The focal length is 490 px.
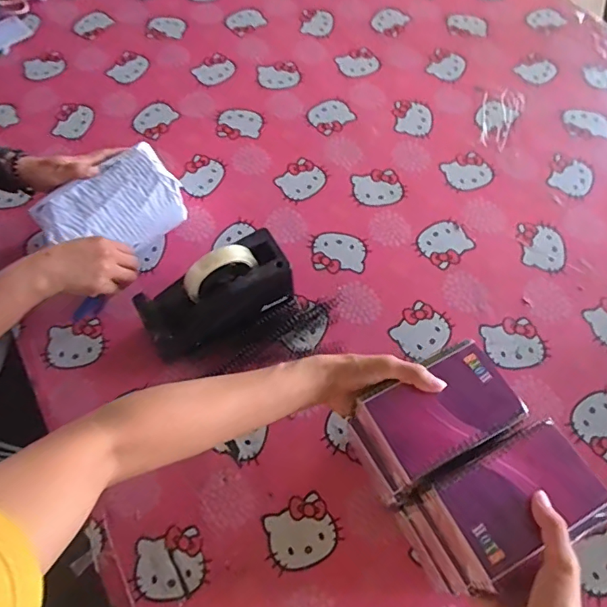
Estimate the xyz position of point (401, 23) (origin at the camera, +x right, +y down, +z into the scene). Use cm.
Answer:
(21.1, -60.0, 104.7)

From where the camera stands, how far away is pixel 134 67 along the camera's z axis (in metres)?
0.99

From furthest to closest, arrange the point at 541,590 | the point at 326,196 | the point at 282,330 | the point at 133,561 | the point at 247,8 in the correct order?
the point at 247,8
the point at 326,196
the point at 282,330
the point at 133,561
the point at 541,590

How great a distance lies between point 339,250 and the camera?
29.91 inches

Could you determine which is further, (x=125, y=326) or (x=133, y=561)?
(x=125, y=326)

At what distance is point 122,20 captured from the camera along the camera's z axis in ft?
3.53

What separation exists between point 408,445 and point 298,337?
26.9 cm

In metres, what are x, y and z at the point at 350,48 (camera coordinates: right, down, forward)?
(0.097, -0.525, 1.006)

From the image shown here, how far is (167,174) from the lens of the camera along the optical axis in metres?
0.70

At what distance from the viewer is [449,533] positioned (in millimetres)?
440

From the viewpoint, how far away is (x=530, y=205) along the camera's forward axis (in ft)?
2.62

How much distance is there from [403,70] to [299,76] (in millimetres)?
205

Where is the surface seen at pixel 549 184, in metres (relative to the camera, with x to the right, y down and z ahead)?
(0.411, -0.199, 0.818)

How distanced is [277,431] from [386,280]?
0.27 meters

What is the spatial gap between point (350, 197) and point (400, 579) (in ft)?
1.82

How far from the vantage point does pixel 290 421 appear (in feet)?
2.10

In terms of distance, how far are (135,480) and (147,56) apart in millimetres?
854

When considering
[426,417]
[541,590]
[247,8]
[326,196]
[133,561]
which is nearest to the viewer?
[541,590]

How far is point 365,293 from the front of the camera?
72.3 centimetres

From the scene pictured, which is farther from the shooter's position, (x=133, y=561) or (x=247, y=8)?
(x=247, y=8)

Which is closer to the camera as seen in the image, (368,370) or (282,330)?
(368,370)

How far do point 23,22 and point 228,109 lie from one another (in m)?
0.57

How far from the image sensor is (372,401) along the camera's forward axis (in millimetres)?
471
